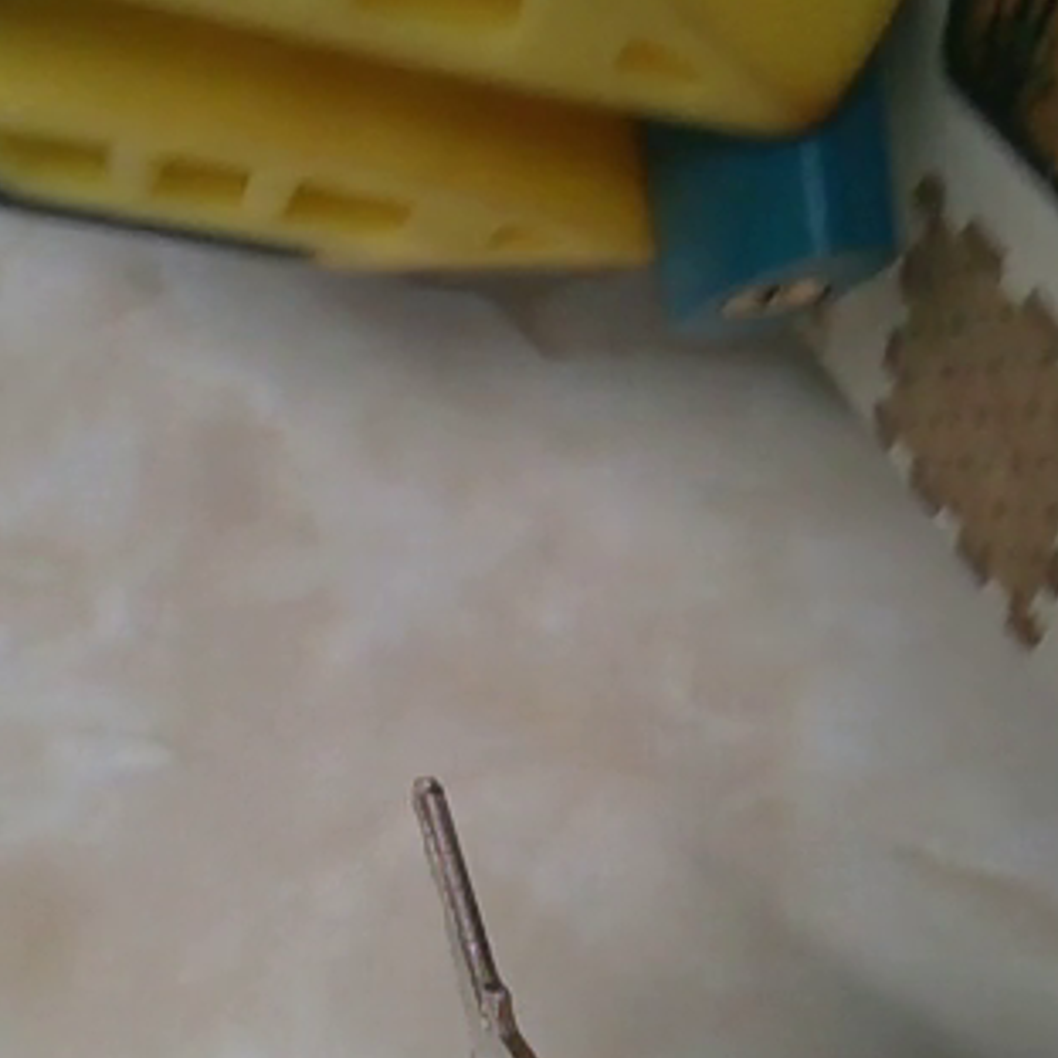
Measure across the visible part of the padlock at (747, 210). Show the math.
Physical size ~ 1.9 cm
Endpoints: (655, 236), (890, 171)
Apparent size = sqrt((890 - 655)**2 + (236 - 171)**2) = 244 px
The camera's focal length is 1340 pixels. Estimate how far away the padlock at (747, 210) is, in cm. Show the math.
Distance from the camera = focal length * physical size / apparent size = 1340 * 1.9 / 244 = 10.4 cm
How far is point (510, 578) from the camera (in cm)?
16.3
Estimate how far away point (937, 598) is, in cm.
15.0
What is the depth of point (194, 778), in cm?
15.9
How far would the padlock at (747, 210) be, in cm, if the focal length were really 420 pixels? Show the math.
Distance from the camera = focal length * physical size / apparent size = 420 * 1.9 / 244 = 3.3 cm
